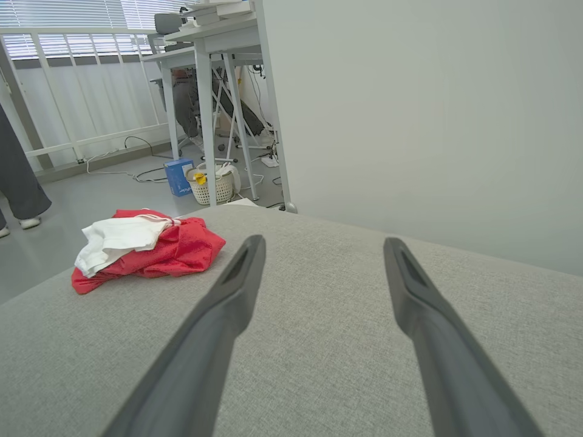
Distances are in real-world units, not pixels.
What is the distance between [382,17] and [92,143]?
269.9 centimetres

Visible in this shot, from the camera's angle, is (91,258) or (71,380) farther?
(91,258)

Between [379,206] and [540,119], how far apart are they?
0.317 metres

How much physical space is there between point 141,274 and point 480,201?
0.531 metres

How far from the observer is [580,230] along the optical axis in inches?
15.97

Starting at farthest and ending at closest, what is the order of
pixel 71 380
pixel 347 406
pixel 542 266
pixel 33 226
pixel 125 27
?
pixel 125 27, pixel 33 226, pixel 542 266, pixel 71 380, pixel 347 406

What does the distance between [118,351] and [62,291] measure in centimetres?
17.7

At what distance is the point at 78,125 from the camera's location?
2427mm

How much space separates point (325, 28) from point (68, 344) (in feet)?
2.036

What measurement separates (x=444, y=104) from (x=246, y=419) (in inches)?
19.92

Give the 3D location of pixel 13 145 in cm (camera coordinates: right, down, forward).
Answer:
(-126.7, -33.3, 140.2)

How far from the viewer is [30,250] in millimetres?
1319

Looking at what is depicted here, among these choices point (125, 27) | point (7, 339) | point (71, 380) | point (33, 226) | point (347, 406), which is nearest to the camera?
point (347, 406)

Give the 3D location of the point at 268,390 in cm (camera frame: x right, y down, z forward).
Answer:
(-1.7, 12.8, 22.4)

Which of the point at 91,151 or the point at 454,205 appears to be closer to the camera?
the point at 454,205

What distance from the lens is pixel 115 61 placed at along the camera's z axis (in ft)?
8.218

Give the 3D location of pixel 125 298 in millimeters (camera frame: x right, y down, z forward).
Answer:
(-190, 92, 356)

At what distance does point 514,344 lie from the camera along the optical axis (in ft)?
0.723

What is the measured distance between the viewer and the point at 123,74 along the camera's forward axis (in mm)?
2573

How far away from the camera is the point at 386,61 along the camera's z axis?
0.508m

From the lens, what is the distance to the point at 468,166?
0.483 meters

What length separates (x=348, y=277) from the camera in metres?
0.326

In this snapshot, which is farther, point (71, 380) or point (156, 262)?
point (156, 262)
